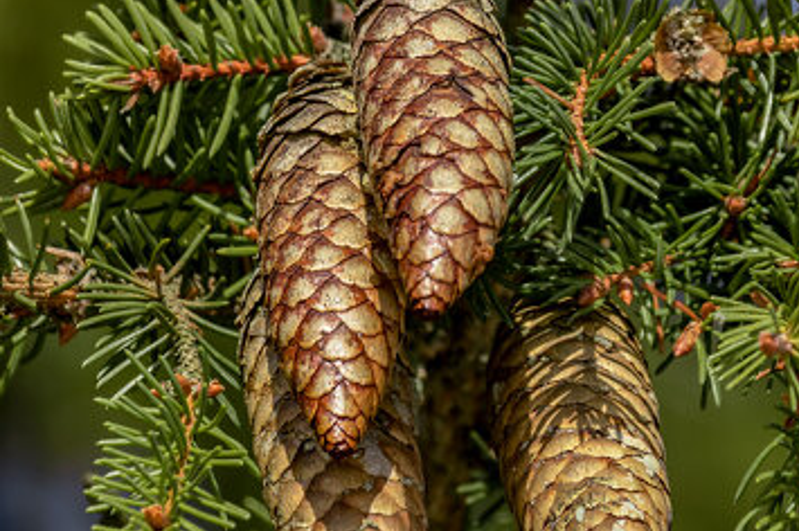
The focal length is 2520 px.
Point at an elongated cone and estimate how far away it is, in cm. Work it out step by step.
Location: (327, 257)
Endpoints: (304, 68), (345, 455)
Size in the image = sqrt((345 - 304)**2 + (455 - 68)**2) = 389 px
Real size ~ 10.4 cm
Depth = focal length * real size / size in the image = 2520 * 10.4 / 389 = 67.4 cm
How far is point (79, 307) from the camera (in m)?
0.751
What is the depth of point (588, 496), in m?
0.676
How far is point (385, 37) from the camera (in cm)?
68.8
